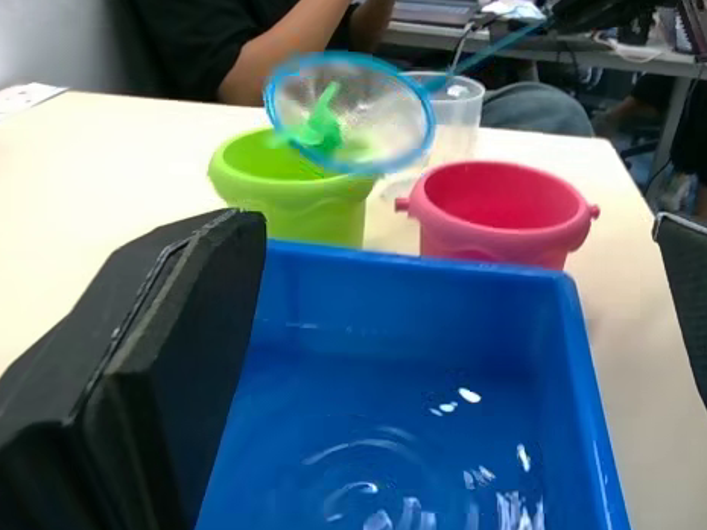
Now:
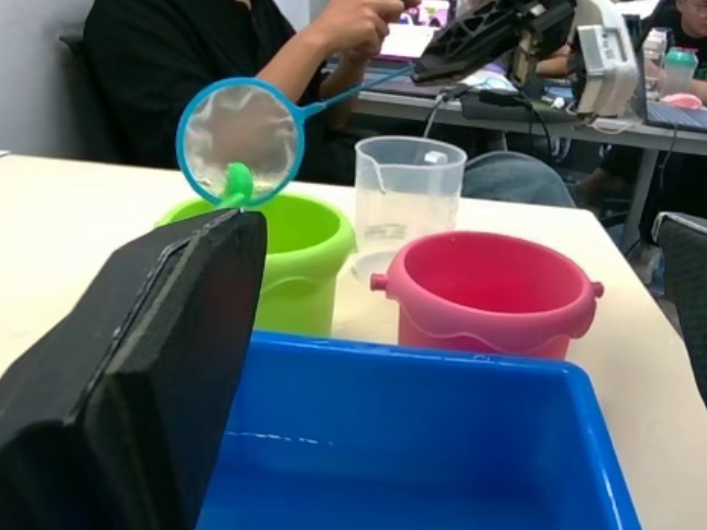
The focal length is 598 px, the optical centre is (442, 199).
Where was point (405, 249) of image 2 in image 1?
[424, 177]
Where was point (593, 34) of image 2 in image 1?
moved
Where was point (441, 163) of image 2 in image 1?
[463, 96]
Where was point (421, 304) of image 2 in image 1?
[437, 223]
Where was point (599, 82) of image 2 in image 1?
moved
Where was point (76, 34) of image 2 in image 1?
out of view
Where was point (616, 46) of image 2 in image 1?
moved
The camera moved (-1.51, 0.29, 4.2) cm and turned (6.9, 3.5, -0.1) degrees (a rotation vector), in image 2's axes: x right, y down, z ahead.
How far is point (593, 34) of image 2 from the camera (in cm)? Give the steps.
Match in image 1: it moved, so can't triangulate
Depth by eye ≈ 31.1 cm
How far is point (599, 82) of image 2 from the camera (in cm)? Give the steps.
Match in image 1: it moved, so can't triangulate
Depth by eye ≈ 30.8 cm
